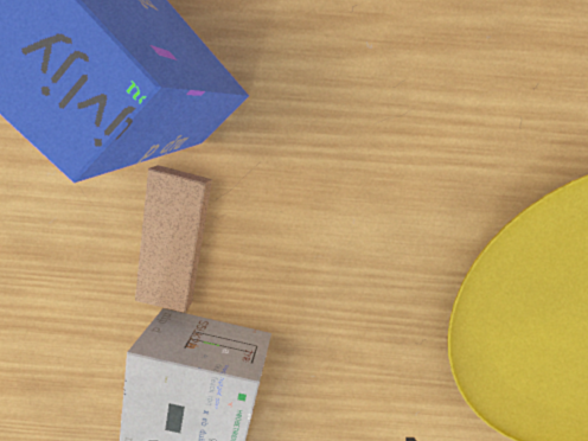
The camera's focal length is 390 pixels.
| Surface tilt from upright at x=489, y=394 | 74 degrees |
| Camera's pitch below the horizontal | 73 degrees |
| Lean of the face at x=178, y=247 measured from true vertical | 90 degrees |
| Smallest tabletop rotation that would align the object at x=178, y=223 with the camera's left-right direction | 76 degrees |
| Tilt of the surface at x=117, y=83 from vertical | 90 degrees |
